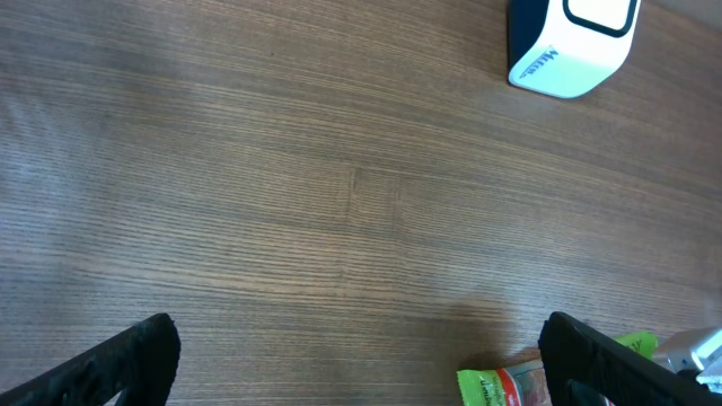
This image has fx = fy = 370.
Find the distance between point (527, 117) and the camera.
0.335 metres
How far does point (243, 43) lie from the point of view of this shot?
0.265 metres
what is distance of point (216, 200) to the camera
0.238 metres
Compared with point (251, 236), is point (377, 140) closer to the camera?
no
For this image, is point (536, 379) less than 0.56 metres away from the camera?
yes
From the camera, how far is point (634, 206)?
0.355 metres
